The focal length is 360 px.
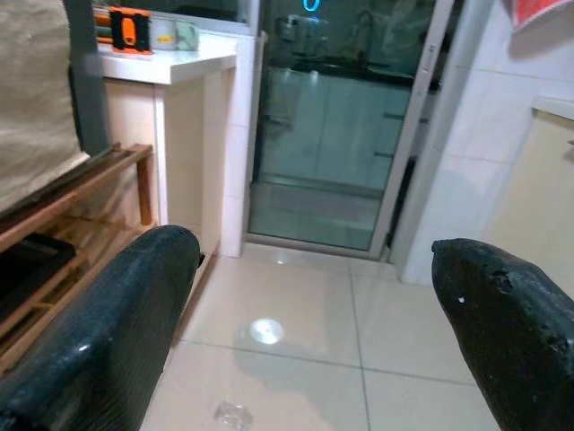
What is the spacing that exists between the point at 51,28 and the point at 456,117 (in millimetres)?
1011

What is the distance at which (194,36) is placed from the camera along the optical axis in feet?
3.377

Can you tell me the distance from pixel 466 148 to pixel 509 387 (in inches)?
46.05

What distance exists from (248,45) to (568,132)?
90.0 centimetres

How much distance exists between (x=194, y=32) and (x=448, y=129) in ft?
2.644

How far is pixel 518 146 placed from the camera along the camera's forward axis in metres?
1.078

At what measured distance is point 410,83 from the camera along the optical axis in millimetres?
1204

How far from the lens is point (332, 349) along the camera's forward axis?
1041 mm

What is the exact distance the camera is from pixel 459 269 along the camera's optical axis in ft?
0.283

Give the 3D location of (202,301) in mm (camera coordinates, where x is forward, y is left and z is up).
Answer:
(1162, 271, -284)

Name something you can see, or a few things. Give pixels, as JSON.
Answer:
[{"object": "white bench", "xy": [170, 63]}, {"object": "glass sliding door", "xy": [331, 135]}]

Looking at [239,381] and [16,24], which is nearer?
[16,24]

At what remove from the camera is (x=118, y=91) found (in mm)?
693

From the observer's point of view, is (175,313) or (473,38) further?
(473,38)

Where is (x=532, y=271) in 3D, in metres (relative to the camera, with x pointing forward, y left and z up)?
(0.073, -0.049, -0.012)

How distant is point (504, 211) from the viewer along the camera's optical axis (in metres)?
1.116

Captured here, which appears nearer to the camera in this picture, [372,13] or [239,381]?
[239,381]

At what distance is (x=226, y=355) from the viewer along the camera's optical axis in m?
0.994
